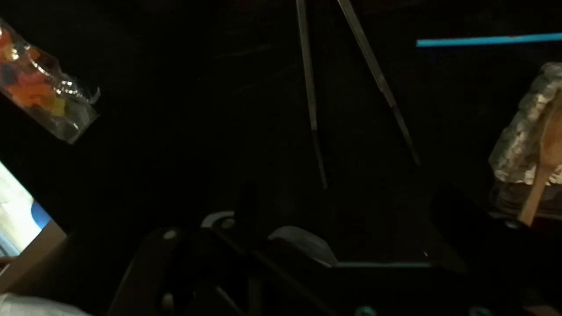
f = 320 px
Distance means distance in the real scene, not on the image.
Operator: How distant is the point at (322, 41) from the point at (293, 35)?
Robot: 3.1 centimetres
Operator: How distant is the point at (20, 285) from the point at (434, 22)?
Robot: 51.8 centimetres
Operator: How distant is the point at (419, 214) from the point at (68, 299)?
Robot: 45.2 centimetres
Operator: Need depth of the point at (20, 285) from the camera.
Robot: 35.0 centimetres
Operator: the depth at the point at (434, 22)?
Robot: 32.4 centimetres
